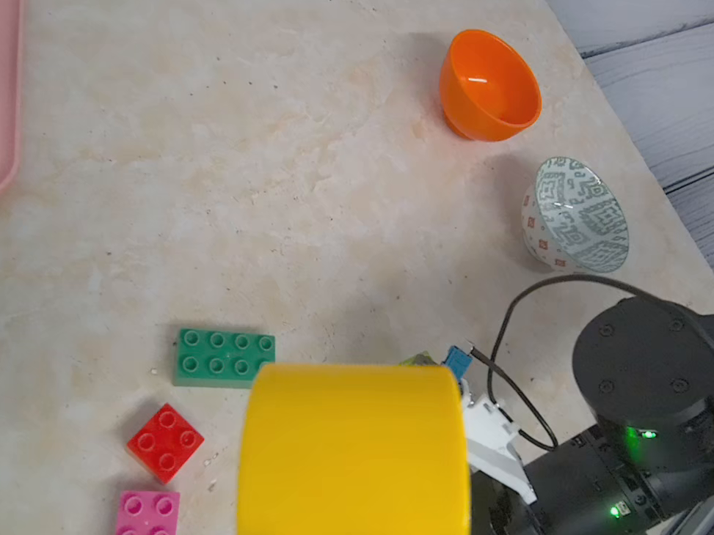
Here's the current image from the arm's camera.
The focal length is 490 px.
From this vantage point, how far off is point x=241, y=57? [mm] 432 millimeters
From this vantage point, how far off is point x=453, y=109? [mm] 481 millimeters
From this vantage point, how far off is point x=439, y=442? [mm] 70 millimeters
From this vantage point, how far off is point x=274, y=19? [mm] 467 millimeters
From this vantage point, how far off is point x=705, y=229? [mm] 675 millimeters
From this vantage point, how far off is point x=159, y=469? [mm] 269 millimeters
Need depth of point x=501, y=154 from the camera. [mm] 538 millimeters
